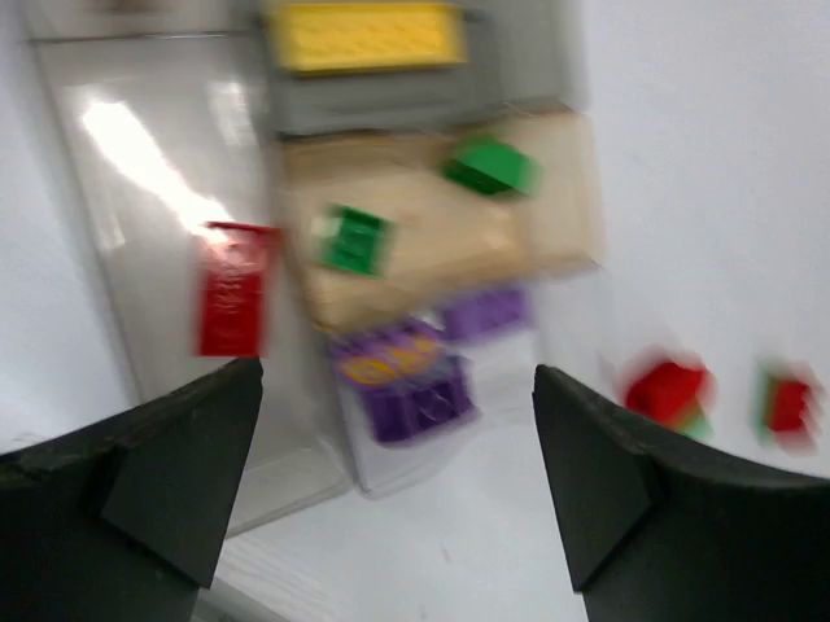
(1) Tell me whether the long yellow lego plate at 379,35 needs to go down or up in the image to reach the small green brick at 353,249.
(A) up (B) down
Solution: (B) down
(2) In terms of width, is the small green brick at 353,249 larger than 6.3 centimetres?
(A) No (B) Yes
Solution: (A) No
